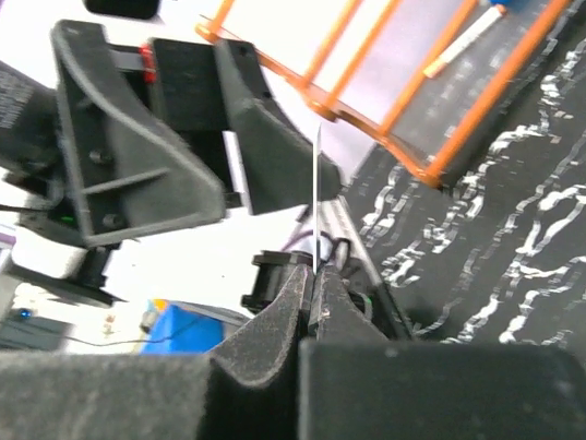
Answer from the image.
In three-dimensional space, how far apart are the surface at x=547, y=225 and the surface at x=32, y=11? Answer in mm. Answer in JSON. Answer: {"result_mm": 622}
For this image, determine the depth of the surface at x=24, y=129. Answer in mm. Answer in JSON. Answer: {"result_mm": 285}
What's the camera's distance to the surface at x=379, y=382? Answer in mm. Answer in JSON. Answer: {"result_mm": 32}
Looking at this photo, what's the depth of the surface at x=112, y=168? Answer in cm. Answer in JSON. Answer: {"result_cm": 22.5}
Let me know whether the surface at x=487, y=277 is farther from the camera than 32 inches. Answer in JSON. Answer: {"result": false}
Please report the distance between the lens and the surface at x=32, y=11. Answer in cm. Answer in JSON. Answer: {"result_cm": 59.3}
